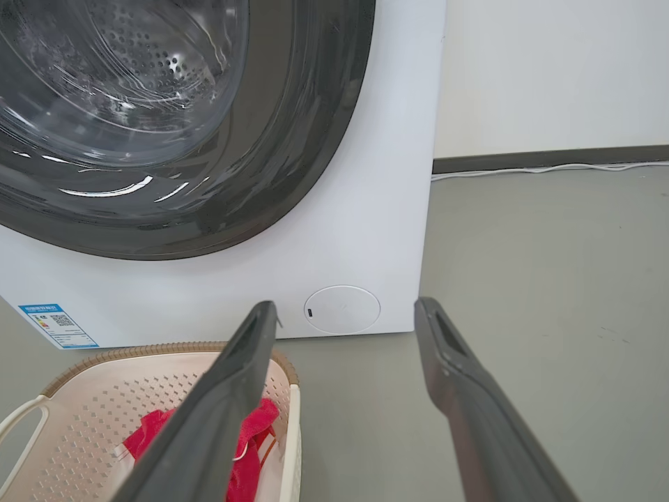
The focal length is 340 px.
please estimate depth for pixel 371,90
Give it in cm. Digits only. 33.4
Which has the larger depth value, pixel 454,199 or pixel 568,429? pixel 454,199
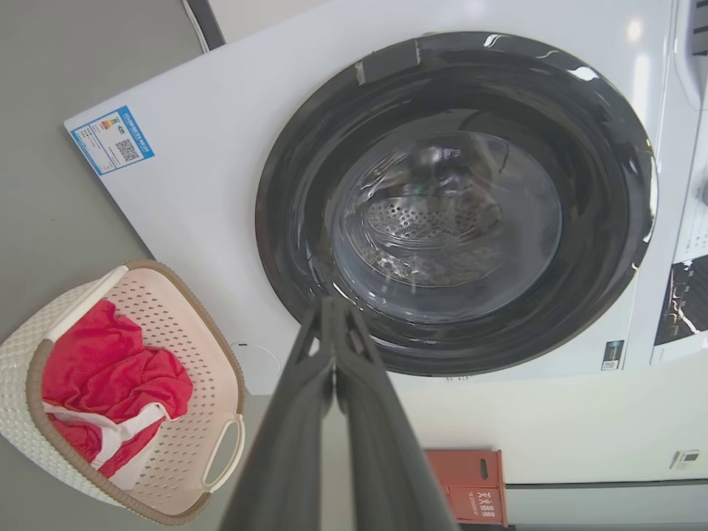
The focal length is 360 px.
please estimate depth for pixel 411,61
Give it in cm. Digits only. 38.5
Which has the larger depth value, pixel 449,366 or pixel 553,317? pixel 449,366
